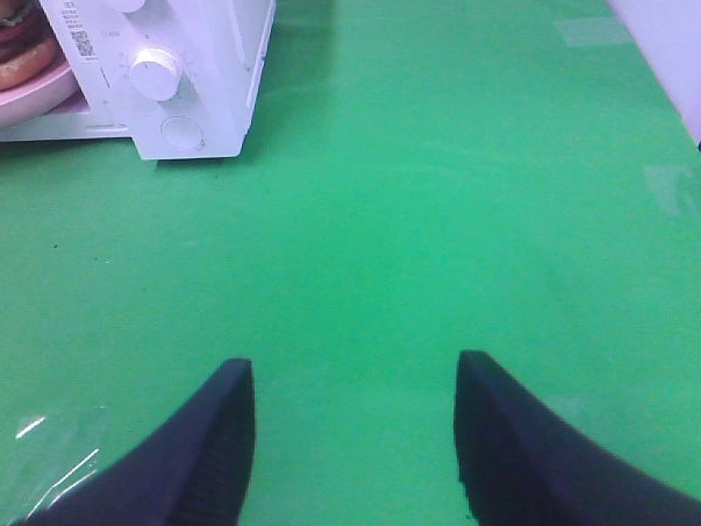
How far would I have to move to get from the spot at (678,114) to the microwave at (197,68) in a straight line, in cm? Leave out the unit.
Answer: 45.6
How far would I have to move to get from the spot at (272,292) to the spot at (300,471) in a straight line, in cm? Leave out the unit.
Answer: 14.1
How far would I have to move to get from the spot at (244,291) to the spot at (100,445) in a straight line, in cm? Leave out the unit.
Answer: 14.4
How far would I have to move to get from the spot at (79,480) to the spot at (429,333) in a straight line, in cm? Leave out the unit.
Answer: 25.0
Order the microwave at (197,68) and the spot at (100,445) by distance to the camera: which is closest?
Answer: spot at (100,445)
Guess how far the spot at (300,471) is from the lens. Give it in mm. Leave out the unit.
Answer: 370
